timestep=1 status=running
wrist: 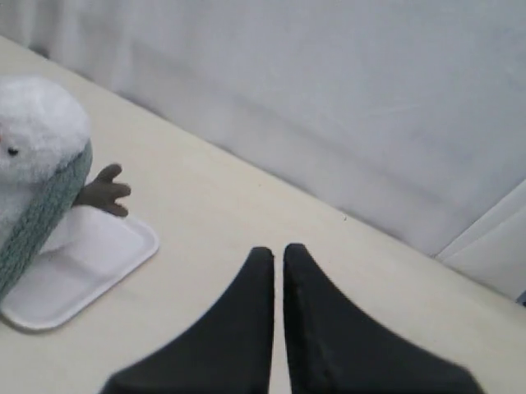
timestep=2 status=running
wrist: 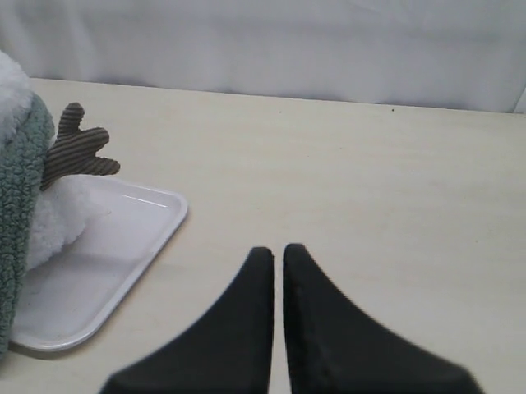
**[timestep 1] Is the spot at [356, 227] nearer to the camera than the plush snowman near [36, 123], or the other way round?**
the plush snowman near [36, 123]

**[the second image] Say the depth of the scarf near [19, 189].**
276 millimetres

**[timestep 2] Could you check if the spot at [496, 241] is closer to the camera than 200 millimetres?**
no

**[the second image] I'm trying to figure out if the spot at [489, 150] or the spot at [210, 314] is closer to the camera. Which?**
the spot at [210, 314]

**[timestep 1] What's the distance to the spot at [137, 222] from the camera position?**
545 millimetres

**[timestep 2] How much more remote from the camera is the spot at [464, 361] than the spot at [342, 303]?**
217 millimetres

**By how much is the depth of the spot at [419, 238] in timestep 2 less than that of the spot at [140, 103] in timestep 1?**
402 millimetres

